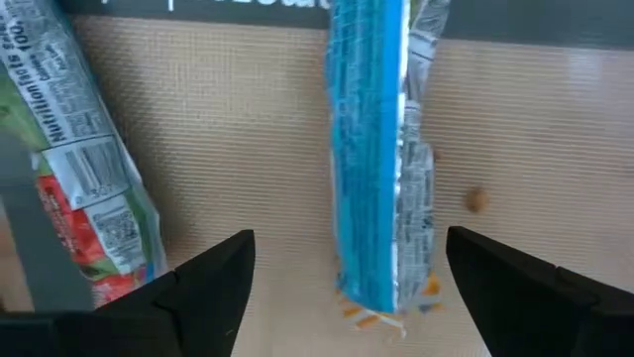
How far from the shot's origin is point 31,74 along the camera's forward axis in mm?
89

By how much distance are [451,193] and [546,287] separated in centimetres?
5.4

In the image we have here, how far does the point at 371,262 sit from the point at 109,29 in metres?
0.11

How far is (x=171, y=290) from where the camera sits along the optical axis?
64 millimetres

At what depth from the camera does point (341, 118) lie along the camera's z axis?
3.34 inches

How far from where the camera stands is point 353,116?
0.08 metres

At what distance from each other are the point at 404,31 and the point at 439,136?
4.5 centimetres

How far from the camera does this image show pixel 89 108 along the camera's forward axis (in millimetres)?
101

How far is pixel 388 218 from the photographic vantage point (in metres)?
0.09

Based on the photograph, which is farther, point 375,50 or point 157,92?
point 157,92

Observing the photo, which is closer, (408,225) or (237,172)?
(408,225)

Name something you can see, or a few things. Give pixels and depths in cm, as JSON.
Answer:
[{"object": "blue bar", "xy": [371, 158], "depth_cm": 8.3}]

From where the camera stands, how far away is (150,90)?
0.11m

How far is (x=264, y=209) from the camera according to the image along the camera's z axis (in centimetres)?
11.9

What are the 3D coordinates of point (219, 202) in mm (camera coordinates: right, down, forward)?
(-37, 8, 118)

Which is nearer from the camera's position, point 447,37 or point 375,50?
point 375,50

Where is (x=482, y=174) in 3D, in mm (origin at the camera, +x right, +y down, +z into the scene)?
(58, -3, 113)

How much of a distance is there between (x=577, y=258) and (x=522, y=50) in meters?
0.08
